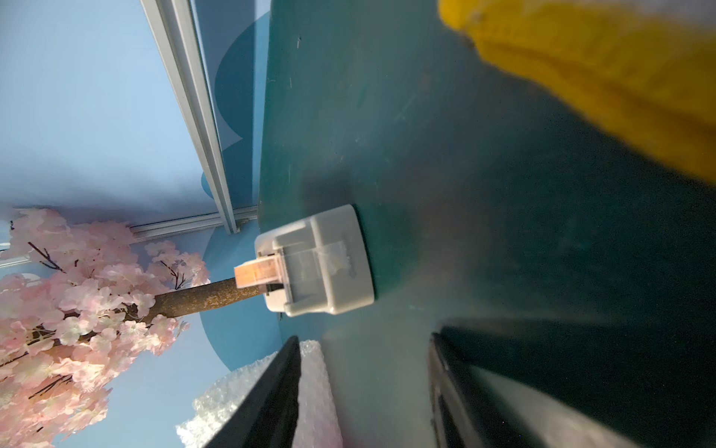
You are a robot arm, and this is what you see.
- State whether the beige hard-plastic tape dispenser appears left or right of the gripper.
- Left
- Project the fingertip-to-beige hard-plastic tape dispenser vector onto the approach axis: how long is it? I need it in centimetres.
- 3.4cm
